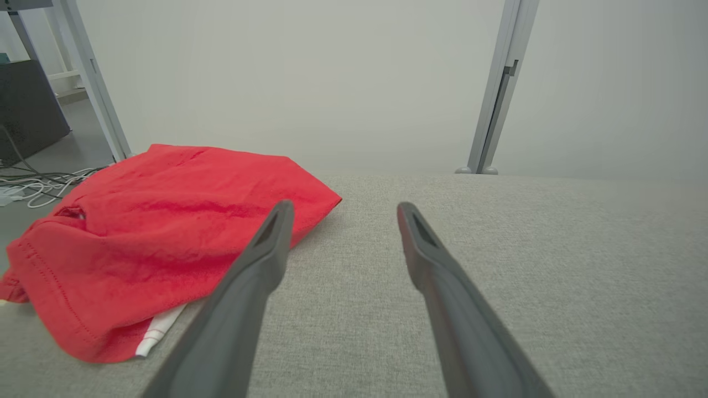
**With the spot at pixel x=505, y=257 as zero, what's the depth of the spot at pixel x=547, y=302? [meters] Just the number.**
-0.040

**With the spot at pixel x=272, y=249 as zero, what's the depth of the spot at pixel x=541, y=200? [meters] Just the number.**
0.254

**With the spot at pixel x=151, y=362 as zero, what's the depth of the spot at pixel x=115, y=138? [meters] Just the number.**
0.648

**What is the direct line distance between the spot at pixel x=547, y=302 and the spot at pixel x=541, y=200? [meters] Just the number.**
0.172

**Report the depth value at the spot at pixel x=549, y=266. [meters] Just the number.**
0.237

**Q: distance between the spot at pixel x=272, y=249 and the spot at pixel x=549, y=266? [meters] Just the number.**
0.257

